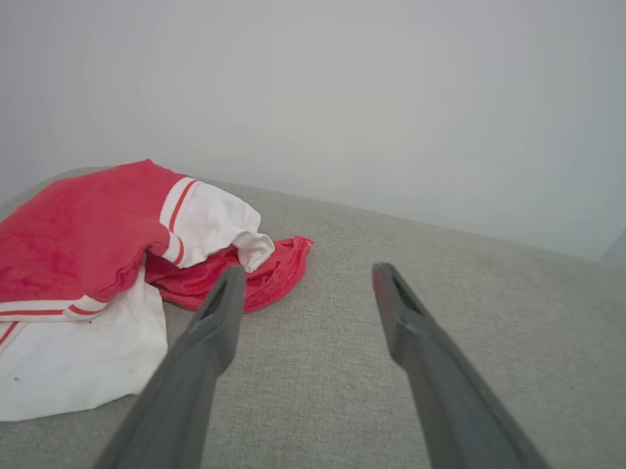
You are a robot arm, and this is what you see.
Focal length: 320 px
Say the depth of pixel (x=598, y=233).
62.8 centimetres
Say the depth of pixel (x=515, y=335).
29.1 centimetres
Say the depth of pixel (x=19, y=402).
17.8 centimetres
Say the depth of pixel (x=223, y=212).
26.6 centimetres
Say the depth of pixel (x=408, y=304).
8.6 centimetres
